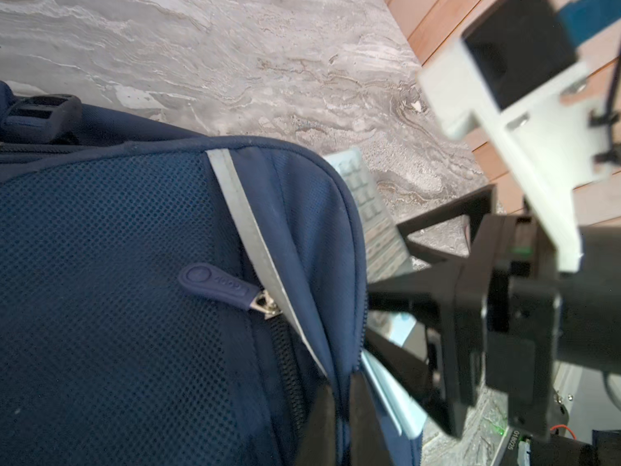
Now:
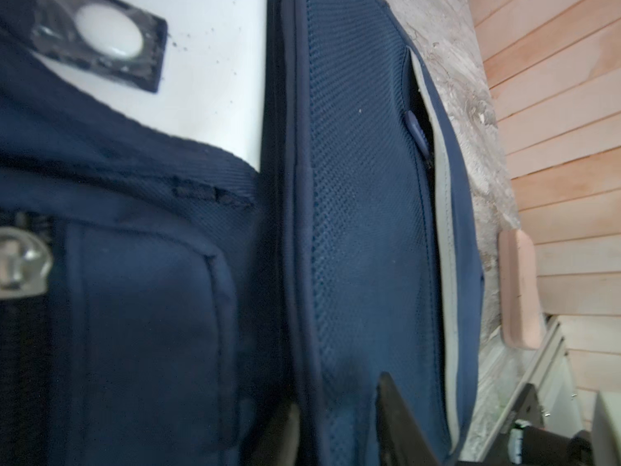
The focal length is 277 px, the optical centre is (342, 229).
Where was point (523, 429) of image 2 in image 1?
[529, 441]
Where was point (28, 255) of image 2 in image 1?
out of view
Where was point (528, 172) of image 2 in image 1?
hidden
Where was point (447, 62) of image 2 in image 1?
[354, 70]
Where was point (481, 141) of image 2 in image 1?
[421, 134]
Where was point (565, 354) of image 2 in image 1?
hidden
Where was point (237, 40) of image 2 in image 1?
out of view
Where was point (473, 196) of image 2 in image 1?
[422, 205]
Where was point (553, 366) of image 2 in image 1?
hidden
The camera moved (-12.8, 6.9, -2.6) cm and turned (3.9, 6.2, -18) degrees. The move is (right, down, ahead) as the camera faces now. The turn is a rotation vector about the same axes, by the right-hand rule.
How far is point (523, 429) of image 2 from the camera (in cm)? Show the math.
In image 1: (529, 441)
Lens distortion: small, but non-square pixels can throw off triangulation
Estimated depth ≈ 34.8 cm
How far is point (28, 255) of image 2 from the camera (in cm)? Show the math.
In image 1: out of view, so can't triangulate
Estimated depth ≈ 5.2 cm
